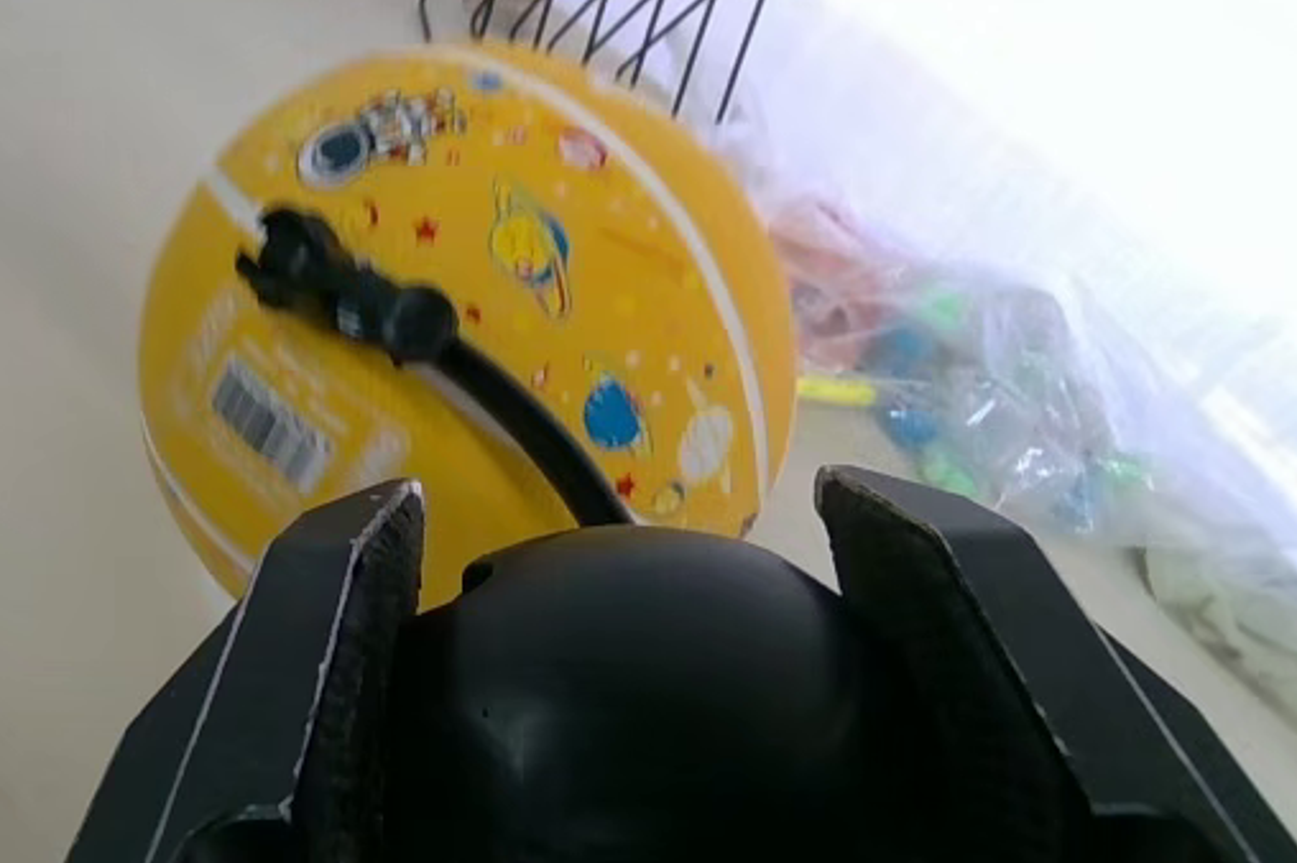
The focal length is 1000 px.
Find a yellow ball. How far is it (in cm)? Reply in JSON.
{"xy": [601, 254], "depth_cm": 20.3}
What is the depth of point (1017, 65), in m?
0.652
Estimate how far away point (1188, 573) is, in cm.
49.0
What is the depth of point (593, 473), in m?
0.169
